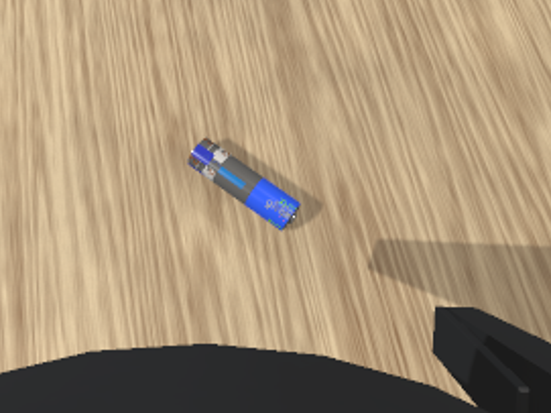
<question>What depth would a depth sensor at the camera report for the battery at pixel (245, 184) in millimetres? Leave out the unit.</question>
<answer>251</answer>
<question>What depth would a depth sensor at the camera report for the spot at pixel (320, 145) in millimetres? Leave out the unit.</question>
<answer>274</answer>
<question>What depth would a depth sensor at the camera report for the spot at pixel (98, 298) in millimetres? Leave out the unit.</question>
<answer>246</answer>
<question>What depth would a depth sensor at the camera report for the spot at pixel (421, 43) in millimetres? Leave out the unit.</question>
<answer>294</answer>
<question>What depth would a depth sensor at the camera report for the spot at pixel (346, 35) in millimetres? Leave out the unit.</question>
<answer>292</answer>
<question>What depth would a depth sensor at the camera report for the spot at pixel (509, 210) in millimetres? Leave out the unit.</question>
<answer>274</answer>
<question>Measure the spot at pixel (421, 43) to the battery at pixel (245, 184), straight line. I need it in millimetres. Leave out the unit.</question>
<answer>118</answer>
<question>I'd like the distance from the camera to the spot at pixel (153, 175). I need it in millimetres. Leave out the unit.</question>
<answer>262</answer>
